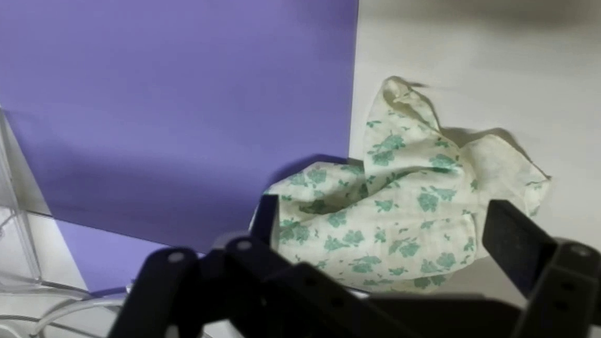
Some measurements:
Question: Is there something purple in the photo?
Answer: Yes, there is.

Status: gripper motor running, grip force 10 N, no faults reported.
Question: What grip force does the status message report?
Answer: The status message reports a grip force of 10 N.

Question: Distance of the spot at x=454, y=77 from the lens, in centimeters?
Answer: 24.4 cm

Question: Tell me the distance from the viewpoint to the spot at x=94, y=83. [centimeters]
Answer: 27.2 cm

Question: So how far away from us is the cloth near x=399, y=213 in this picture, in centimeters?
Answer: 25.0 cm

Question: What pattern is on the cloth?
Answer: The cloth has a green floral pattern on a pale cream background.

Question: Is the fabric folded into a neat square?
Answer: No, the fabric is crumpled and bunched up.

